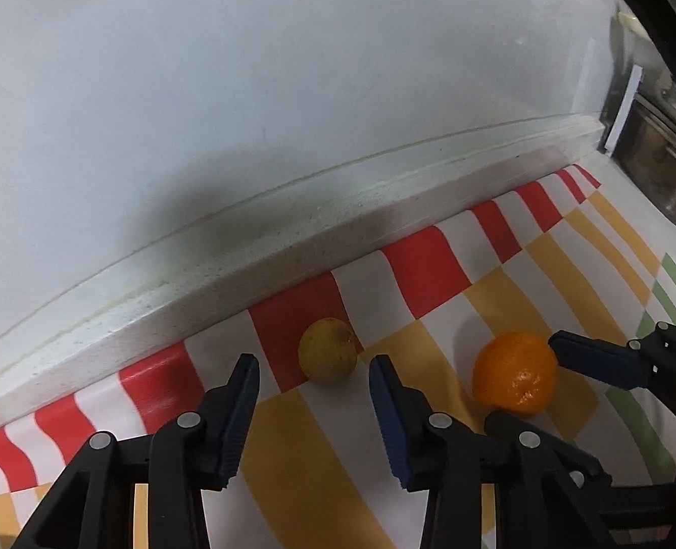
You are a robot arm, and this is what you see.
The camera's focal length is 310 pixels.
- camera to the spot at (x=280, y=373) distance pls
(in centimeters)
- 13.7 centimeters.
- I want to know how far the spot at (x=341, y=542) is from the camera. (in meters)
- 0.091 meters.
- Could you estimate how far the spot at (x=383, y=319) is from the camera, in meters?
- 0.155 meters.
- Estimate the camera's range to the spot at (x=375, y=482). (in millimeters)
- 109 millimeters.
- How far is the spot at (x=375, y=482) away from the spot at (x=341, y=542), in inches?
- 1.2 inches.
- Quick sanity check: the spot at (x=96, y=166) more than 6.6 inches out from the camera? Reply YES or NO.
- NO.
